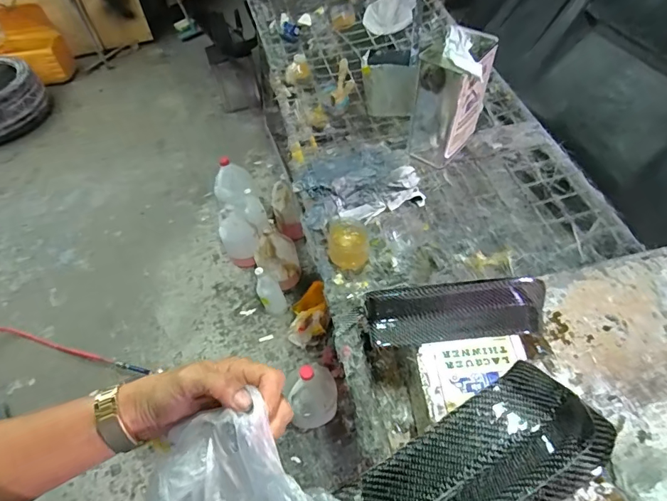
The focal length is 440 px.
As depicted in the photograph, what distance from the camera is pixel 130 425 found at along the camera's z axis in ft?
1.183

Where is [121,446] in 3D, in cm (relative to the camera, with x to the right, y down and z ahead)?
(-17.7, 16.3, 36.6)

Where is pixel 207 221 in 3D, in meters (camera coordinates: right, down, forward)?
(-0.566, -0.130, 1.983)

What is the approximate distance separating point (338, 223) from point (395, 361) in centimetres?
28.3

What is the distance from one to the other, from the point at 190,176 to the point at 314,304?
102.4 centimetres

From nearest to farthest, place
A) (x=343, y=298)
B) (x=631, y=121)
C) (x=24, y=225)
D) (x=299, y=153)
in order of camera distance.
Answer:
(x=343, y=298) < (x=299, y=153) < (x=631, y=121) < (x=24, y=225)

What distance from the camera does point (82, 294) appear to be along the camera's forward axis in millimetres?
1749

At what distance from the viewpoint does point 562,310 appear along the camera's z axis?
2.497ft

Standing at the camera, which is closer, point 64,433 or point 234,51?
point 64,433

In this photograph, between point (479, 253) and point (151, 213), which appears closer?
point (479, 253)

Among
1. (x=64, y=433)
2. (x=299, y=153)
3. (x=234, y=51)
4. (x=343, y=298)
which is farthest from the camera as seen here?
(x=234, y=51)

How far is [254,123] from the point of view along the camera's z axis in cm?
234.3

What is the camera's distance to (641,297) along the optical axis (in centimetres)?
75.6

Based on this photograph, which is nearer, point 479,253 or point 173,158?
point 479,253

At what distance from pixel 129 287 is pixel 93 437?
1.521 meters

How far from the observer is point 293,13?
1565 millimetres

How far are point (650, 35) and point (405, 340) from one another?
4.731 ft

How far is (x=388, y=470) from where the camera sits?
0.340 metres

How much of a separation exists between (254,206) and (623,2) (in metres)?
1.520

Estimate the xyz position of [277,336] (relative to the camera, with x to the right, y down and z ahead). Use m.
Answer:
(-0.198, 0.303, 1.555)

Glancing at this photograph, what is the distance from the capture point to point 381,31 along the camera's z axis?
137.9 cm

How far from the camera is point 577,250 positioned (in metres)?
0.841

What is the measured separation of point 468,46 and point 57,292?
173.2 centimetres
